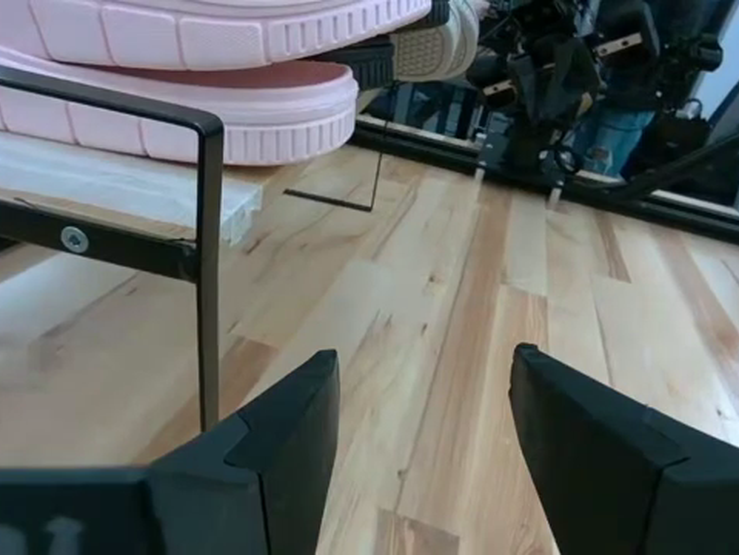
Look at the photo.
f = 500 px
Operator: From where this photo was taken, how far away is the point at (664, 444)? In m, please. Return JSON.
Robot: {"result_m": 0.062}
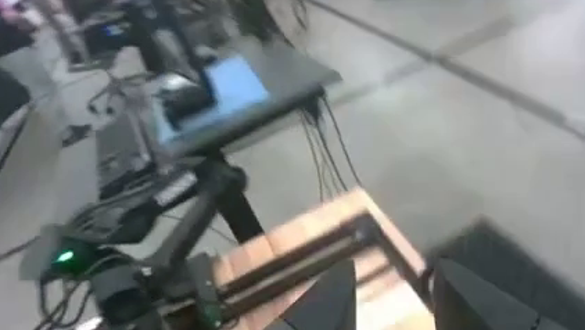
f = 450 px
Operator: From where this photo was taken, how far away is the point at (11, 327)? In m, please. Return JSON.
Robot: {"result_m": 2.237}
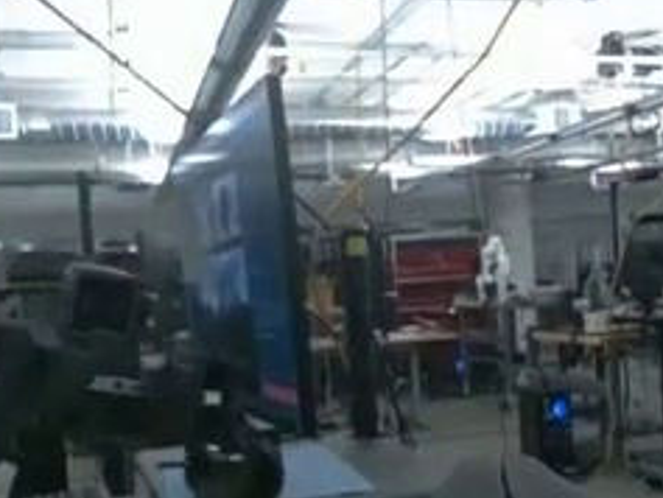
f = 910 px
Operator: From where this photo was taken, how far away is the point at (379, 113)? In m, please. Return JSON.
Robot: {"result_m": 5.208}
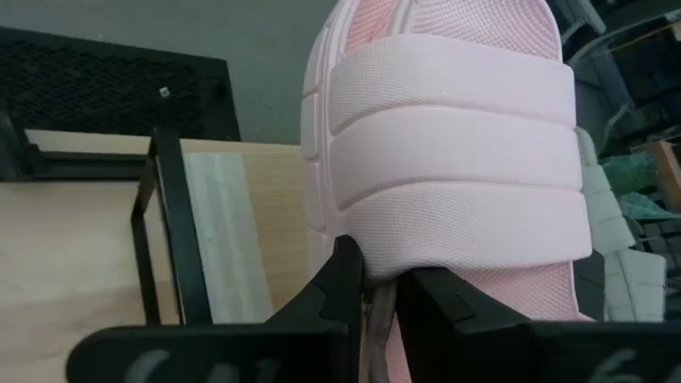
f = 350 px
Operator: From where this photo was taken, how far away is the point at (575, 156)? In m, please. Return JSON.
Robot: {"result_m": 0.123}
